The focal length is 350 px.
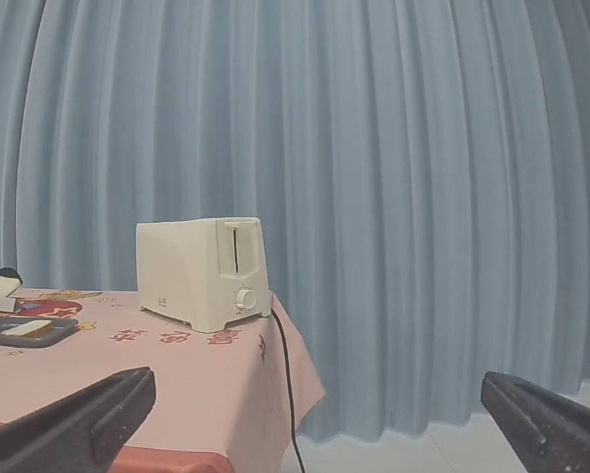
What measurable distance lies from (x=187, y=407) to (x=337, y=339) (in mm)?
1097

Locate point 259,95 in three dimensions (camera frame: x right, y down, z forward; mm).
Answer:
(-137, -517, 1234)

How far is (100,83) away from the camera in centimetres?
128.3

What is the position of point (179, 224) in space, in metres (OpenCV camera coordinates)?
(-0.172, -0.016, 0.515)

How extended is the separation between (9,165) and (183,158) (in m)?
0.809

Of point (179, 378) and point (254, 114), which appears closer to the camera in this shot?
point (179, 378)

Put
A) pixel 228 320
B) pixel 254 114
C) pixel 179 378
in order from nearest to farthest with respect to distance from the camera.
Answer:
pixel 179 378 < pixel 228 320 < pixel 254 114

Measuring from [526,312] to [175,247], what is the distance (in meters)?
1.426

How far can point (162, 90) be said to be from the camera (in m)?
1.251

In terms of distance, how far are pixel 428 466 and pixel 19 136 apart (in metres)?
2.104

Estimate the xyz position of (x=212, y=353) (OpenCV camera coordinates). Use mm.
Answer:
(-100, 141, 412)

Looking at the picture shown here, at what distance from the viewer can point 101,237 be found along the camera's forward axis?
1.282 metres

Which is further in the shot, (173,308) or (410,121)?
(410,121)

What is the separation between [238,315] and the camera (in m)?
0.516

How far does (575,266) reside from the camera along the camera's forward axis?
4.186 feet

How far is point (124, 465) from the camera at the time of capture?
20.0 centimetres

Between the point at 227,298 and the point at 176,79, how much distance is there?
1.100 meters

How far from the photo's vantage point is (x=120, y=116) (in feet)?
4.139

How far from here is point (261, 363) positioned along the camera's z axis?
0.422 meters

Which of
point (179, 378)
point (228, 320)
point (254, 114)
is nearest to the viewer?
point (179, 378)

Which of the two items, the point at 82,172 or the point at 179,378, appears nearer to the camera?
the point at 179,378

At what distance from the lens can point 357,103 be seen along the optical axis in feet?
4.108

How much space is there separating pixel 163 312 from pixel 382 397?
1090 millimetres
